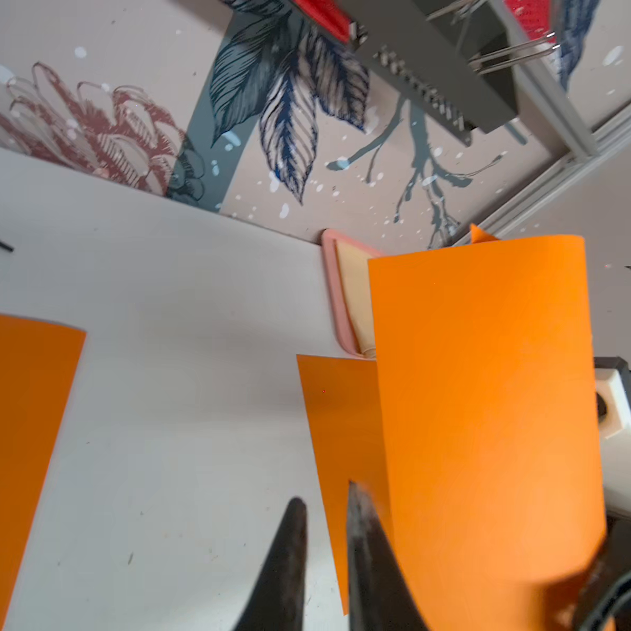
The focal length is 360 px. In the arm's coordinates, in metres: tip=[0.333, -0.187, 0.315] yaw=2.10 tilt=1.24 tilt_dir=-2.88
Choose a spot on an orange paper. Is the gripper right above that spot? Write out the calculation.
Orange paper: pixel (482, 312)
Spot straight below the gripper: (98, 581)
Error right in the picture ≈ 0.045 m
Error up in the picture ≈ 0.062 m
Picture right, in the arm's axes = (cos(yaw), sin(yaw)) = (cos(2.10), sin(2.10)) = (-0.505, 0.863)
Picture up, in the arm's axes = (-sin(yaw), cos(yaw)) = (-0.863, -0.505)
Move = error right × picture right + error up × picture up = 0.045 × (-0.505, 0.863) + 0.062 × (-0.863, -0.505) = (-0.076, 0.008) m
Target = tip + move = (0.333, -0.187) + (-0.076, 0.008) = (0.257, -0.179) m
Distance to move = √((-0.076)² + 0.008²) = 0.076 m
Lined up (within 0.02 m)? 0.076 ≥ 0.02, so no
